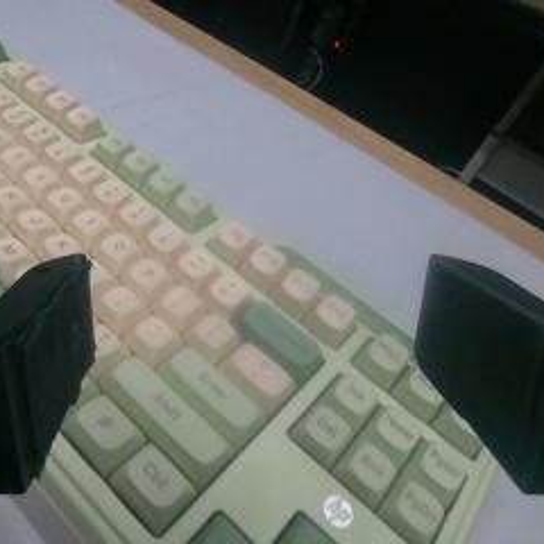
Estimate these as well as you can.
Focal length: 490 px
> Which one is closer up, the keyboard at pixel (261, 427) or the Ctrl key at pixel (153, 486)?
The Ctrl key.
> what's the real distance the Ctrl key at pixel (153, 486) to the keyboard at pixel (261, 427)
About 46mm.
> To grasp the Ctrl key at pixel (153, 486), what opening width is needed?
About 22mm.
